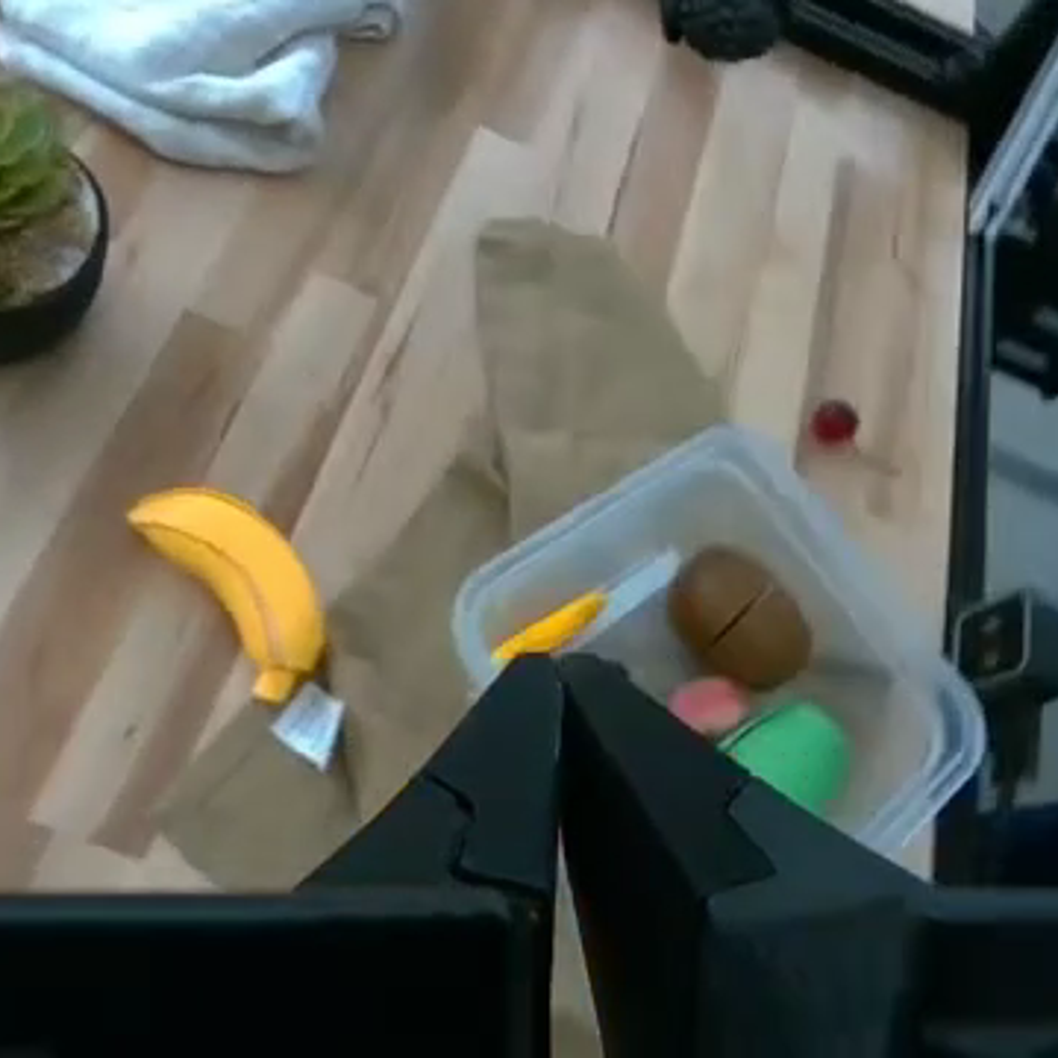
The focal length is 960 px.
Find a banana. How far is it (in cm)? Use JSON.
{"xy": [207, 530], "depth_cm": 37.1}
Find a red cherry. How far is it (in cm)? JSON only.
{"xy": [836, 415], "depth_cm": 50.5}
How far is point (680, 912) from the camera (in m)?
0.063
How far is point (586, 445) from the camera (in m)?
0.469
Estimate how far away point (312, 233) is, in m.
0.484
